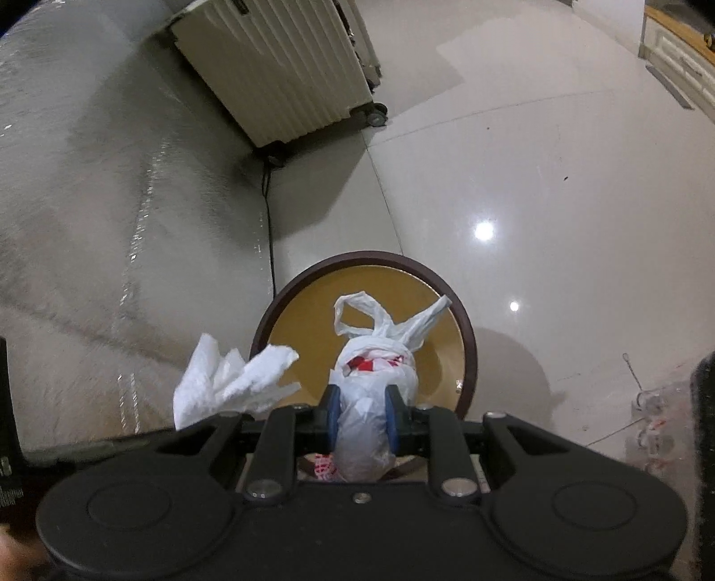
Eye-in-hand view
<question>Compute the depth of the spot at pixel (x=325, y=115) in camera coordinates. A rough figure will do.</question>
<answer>Estimated at 75 cm.</answer>
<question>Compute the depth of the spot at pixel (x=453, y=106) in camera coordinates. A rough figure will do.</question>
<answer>Estimated at 75 cm.</answer>
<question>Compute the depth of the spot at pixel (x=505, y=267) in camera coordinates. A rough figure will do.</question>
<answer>Estimated at 57 cm.</answer>
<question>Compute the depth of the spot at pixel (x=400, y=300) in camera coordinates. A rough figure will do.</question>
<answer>Estimated at 38 cm.</answer>
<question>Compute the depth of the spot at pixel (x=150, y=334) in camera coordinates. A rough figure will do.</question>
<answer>Estimated at 34 cm.</answer>
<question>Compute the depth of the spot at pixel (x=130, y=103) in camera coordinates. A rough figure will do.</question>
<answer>Estimated at 34 cm.</answer>
